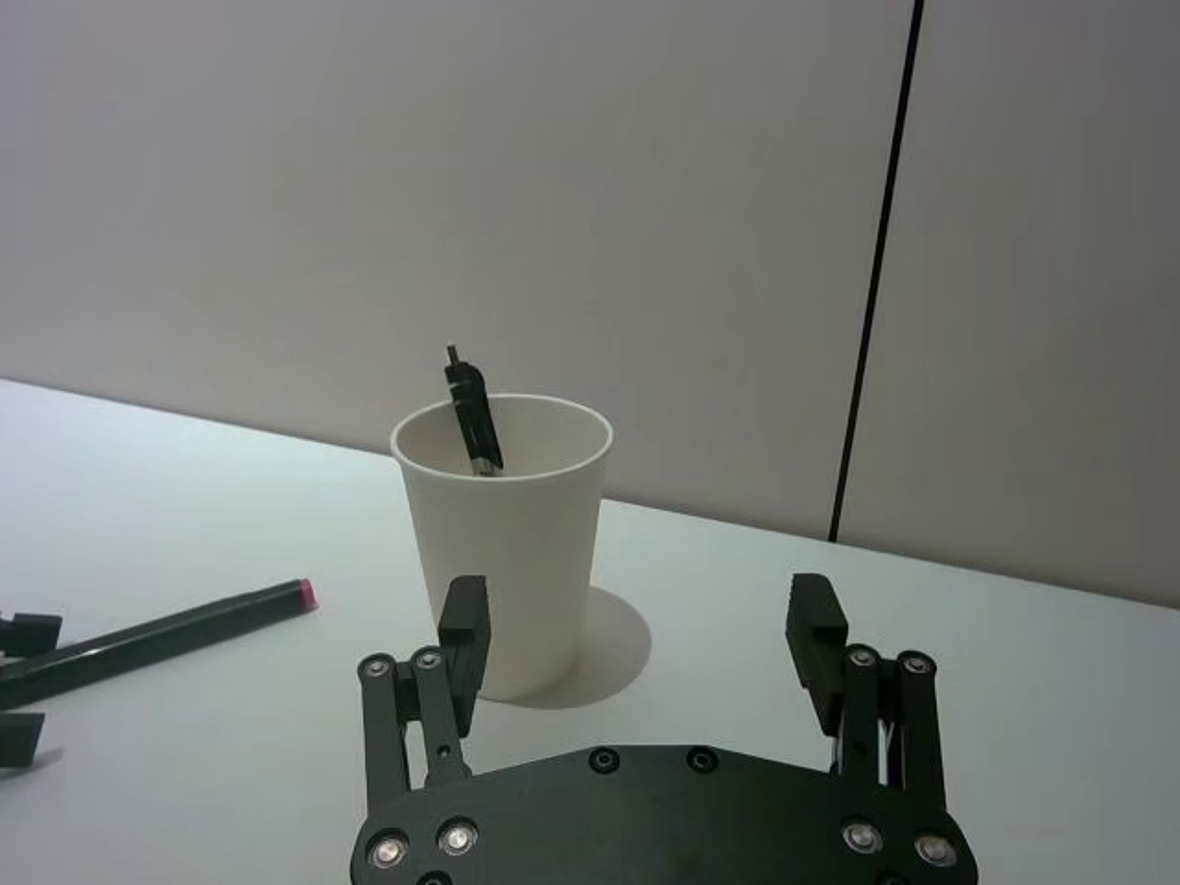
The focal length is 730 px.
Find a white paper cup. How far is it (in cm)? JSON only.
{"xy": [522, 526], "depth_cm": 26.4}
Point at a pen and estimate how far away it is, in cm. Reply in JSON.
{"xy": [465, 378], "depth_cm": 31.8}
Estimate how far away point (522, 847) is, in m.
0.102
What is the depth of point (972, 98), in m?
0.334
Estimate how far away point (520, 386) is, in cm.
48.0
